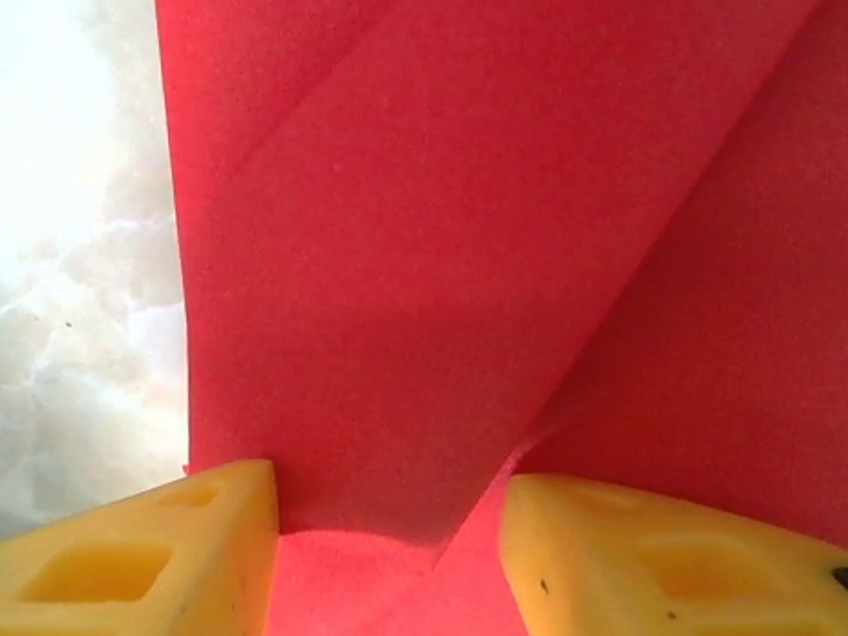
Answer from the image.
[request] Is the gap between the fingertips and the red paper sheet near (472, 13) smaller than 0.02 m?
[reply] no
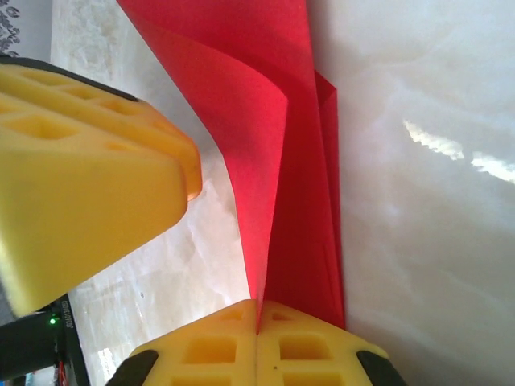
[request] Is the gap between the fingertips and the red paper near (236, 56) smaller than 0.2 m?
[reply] yes
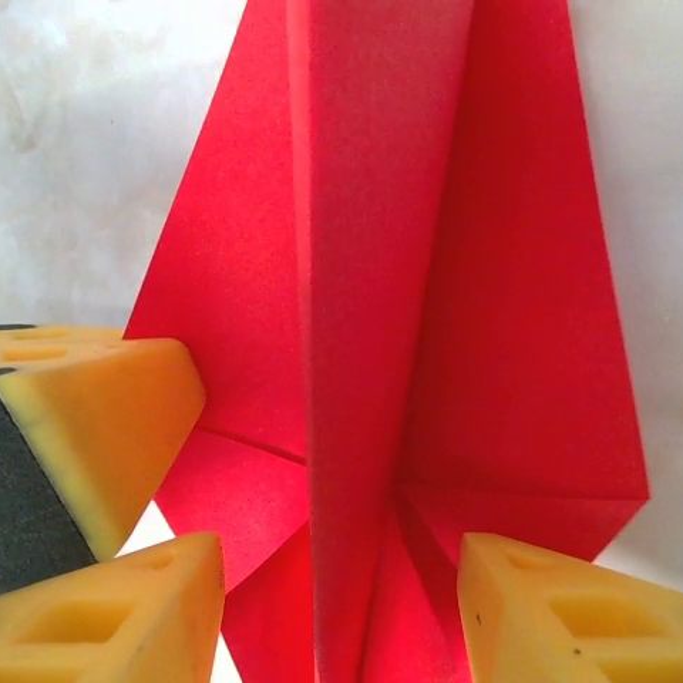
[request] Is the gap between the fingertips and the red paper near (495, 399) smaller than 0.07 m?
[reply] yes
